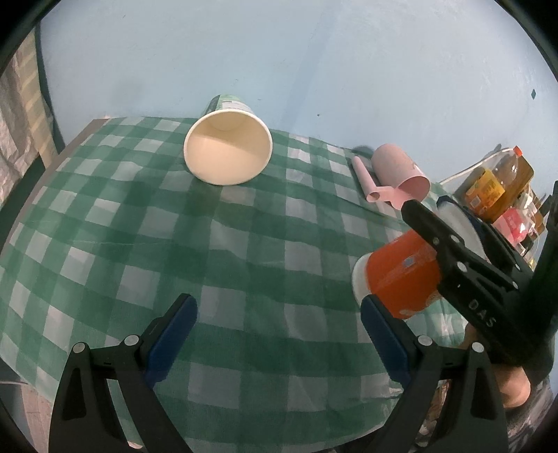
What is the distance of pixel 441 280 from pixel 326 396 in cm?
11.7

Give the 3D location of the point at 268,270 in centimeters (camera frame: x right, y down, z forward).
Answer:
(-0.8, 3.0, 17.7)

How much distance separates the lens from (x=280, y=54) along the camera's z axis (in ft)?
0.726

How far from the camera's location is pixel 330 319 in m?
0.167

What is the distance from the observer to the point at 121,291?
12.8cm

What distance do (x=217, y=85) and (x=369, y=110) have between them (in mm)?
248

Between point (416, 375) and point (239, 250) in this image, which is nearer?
point (416, 375)

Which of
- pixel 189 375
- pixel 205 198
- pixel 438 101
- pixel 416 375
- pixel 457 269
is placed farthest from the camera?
pixel 438 101

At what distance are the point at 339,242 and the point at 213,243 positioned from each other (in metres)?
0.126

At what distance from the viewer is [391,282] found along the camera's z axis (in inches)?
6.01

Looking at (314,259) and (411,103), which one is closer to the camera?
(314,259)

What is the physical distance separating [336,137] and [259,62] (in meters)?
0.186

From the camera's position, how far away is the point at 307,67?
0.239 metres

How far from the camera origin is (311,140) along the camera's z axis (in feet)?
1.105

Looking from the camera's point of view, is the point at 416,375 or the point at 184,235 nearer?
the point at 416,375

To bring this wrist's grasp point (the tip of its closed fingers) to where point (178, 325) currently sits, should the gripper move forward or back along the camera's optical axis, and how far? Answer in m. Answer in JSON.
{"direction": "back", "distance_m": 0.047}

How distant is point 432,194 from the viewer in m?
0.391

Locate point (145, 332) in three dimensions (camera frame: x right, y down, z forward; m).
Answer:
(-0.055, 0.040, 0.069)

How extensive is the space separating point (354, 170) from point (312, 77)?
163 mm

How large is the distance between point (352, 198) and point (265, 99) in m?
0.199

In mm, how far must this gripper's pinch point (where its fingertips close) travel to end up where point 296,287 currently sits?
49

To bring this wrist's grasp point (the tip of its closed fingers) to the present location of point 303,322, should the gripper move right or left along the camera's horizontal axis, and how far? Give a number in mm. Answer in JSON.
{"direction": "right", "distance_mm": 21}

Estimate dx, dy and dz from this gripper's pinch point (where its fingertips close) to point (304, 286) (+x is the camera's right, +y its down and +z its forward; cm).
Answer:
(2.3, 0.9, 4.8)

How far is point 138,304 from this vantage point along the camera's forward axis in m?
0.128

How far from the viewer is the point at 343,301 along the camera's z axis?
0.180m

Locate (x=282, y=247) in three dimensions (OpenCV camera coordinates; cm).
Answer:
(0.4, 1.2, 19.5)

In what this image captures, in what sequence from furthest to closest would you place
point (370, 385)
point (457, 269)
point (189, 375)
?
point (370, 385)
point (189, 375)
point (457, 269)
